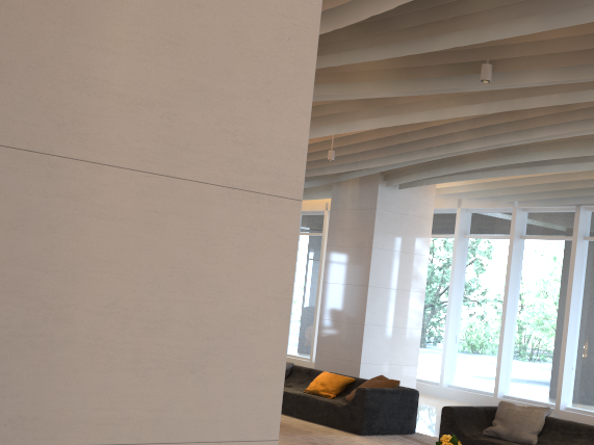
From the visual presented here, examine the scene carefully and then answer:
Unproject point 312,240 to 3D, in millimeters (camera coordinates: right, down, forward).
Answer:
(359, 414, 20868)

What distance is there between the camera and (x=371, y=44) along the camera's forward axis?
7.27 meters

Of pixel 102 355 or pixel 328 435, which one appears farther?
pixel 328 435

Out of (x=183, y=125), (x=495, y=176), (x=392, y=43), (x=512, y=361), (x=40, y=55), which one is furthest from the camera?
(x=512, y=361)

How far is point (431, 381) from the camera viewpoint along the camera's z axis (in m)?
17.1

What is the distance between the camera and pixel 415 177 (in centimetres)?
1382

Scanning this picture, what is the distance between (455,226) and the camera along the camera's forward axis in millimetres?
17138

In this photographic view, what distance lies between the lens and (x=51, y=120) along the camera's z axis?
2066mm

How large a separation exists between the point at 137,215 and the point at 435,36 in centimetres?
503

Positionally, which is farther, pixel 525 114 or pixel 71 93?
pixel 525 114

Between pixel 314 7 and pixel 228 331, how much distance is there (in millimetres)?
860

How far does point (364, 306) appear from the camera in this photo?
583 inches

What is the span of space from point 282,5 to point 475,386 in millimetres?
14514

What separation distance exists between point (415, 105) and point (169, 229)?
7.46 m

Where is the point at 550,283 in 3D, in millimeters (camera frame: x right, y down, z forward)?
(4229, 997, 15041)

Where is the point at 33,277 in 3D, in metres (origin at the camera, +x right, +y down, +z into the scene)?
(-0.55, 0.12, 2.04)

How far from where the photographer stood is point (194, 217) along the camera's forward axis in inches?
88.6

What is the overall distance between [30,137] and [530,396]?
14.1 m

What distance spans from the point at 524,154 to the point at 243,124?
9.21 metres

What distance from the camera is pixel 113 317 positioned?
2.13 m

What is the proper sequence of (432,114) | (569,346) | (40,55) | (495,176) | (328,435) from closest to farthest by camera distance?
(40,55)
(432,114)
(328,435)
(495,176)
(569,346)

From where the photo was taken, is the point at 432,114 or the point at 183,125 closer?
the point at 183,125

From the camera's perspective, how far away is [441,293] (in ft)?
56.4
